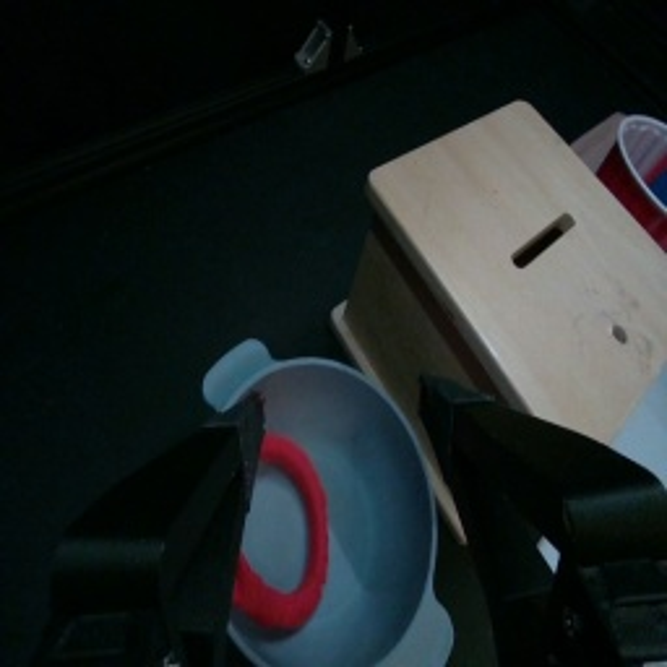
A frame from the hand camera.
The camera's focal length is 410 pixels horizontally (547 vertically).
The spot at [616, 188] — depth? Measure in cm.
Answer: 28.4
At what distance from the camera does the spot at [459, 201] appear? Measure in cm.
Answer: 22.5
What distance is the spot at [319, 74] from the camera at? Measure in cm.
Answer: 42.0
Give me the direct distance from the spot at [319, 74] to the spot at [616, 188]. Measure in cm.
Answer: 28.4
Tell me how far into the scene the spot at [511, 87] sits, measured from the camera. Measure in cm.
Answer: 51.2
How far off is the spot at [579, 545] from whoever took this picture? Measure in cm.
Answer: 7.2
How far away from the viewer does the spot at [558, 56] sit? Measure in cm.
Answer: 57.5
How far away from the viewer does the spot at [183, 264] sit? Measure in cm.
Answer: 30.8
